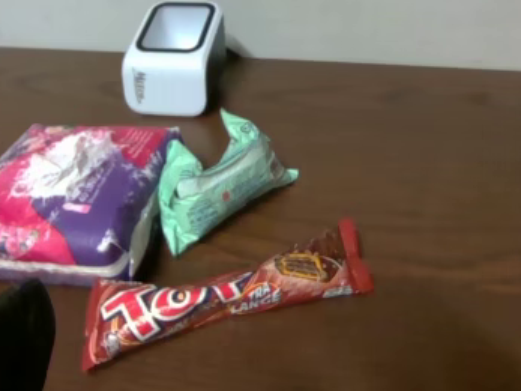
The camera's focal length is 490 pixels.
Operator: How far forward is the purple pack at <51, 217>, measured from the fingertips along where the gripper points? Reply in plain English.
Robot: Looks like 0.168 meters.
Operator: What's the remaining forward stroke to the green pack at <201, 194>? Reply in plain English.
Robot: The green pack at <201, 194> is 0.209 meters ahead.
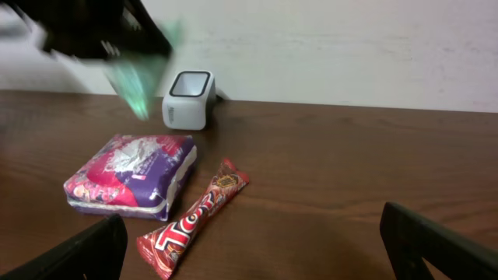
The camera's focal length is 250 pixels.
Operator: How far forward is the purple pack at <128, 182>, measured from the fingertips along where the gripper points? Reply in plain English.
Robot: Looks like 0.169 meters.
